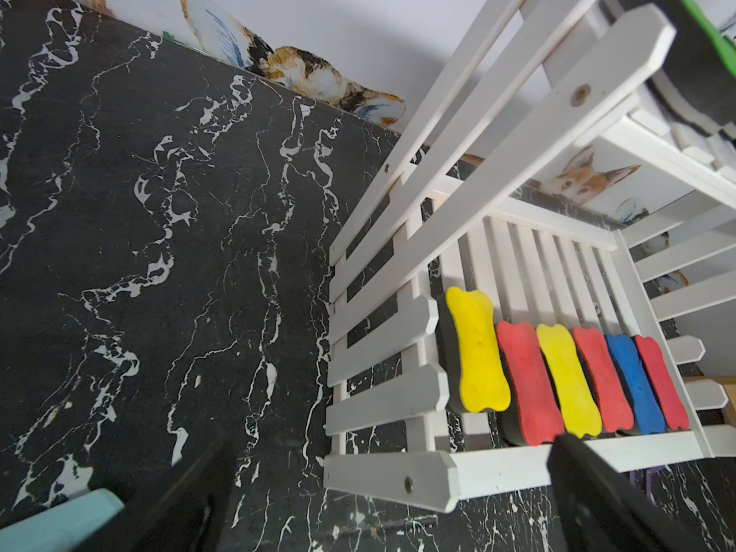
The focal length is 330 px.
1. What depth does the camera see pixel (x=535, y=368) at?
Pixel (x=535, y=368) sits about 0.21 meters away.
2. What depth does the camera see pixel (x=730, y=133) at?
Pixel (x=730, y=133) sits about 0.13 meters away.
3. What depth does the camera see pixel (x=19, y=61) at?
Pixel (x=19, y=61) sits about 0.31 meters away.
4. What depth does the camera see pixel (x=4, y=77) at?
Pixel (x=4, y=77) sits about 0.30 meters away.
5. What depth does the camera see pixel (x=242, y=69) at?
Pixel (x=242, y=69) sits about 0.44 meters away.
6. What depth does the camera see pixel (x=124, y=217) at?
Pixel (x=124, y=217) sits about 0.30 meters away.
